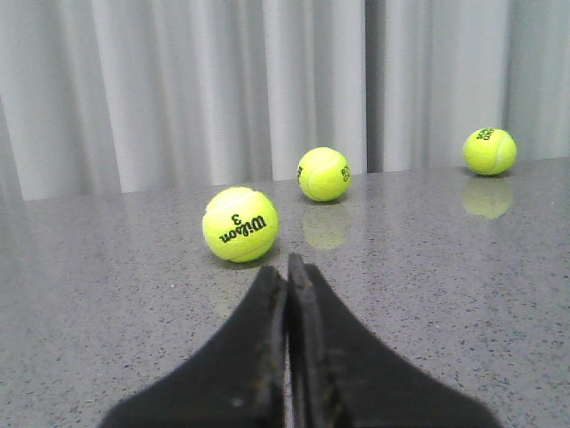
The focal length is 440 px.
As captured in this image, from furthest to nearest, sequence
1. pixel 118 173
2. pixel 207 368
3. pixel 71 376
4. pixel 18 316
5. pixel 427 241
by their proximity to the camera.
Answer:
pixel 118 173
pixel 427 241
pixel 18 316
pixel 71 376
pixel 207 368

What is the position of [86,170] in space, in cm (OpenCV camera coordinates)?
(-30.6, -3.6, 67.6)

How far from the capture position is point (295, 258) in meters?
0.153

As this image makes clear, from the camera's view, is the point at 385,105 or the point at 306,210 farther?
the point at 385,105

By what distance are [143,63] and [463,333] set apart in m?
0.551

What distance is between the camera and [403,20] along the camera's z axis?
62.2cm

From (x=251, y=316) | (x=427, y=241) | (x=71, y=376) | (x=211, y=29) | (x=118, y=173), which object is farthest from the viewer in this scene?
(x=118, y=173)

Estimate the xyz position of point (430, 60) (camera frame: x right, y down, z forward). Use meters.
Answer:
(0.220, -0.203, 0.668)

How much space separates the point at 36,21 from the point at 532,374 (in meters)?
0.686

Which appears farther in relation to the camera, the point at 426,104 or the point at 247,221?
the point at 426,104

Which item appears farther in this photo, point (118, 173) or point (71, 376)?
point (118, 173)

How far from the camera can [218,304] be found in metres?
0.331

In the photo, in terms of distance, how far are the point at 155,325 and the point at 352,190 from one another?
0.355 metres

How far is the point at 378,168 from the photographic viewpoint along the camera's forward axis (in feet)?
2.314

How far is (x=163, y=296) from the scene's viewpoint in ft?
1.143

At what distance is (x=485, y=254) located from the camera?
38.2 centimetres

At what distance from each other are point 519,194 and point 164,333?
442 mm

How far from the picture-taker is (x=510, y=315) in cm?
29.4

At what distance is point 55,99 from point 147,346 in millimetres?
485

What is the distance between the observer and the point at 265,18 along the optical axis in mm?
617

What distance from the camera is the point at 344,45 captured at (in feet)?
2.083

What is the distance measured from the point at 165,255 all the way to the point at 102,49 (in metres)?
0.342

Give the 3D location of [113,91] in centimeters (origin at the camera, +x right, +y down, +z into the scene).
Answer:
(-24.3, -14.5, 62.1)
